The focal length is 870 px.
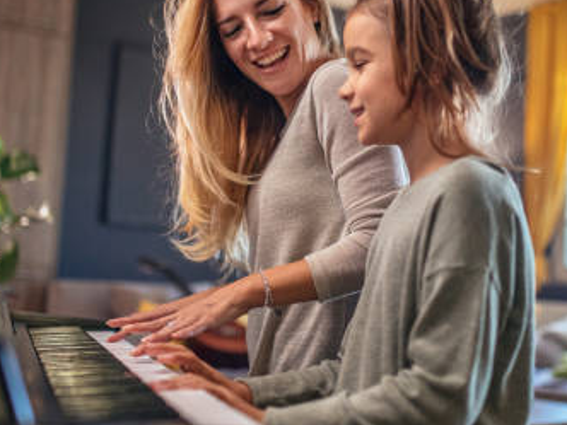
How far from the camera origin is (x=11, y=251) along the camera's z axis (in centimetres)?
354

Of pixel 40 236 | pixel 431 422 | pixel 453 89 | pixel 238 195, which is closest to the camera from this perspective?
pixel 431 422

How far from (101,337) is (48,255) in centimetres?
388

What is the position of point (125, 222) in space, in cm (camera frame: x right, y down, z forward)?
(-102, 7, 572)

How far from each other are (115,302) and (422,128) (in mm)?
4467

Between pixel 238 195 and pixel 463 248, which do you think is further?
pixel 238 195

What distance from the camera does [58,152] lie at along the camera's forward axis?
5.07 meters

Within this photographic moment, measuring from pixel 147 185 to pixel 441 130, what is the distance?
16.1 feet

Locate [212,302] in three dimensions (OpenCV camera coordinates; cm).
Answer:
(-10, 12, 120)

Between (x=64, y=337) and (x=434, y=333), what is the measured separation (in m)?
0.61

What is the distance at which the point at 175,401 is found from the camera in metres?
0.75

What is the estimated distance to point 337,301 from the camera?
1.29 metres

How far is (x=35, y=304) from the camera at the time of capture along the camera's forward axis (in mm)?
4949

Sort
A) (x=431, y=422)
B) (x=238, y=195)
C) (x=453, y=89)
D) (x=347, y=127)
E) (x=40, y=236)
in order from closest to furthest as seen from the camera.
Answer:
(x=431, y=422)
(x=453, y=89)
(x=347, y=127)
(x=238, y=195)
(x=40, y=236)

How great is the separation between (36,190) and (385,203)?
4130 millimetres

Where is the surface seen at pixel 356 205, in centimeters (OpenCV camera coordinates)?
(10, -1, 120)

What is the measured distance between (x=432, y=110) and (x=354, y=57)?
4.6 inches

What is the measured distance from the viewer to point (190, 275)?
5981mm

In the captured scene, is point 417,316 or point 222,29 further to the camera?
point 222,29

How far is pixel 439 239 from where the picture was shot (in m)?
0.85

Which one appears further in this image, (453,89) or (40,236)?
(40,236)

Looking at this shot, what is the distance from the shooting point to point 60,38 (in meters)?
5.02

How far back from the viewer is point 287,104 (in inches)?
58.0
